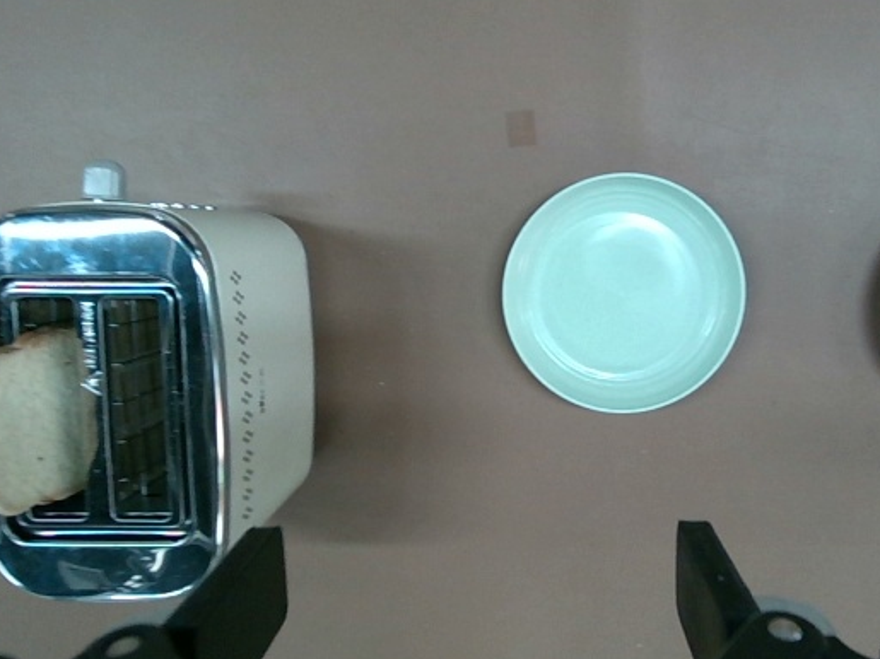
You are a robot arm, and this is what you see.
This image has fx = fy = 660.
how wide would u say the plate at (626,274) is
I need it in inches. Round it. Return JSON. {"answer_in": 8}
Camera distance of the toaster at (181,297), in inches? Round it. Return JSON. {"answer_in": 15}
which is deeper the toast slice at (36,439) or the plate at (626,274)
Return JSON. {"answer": "plate"}
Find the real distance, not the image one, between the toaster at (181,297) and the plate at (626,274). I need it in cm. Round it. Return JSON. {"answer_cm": 33}
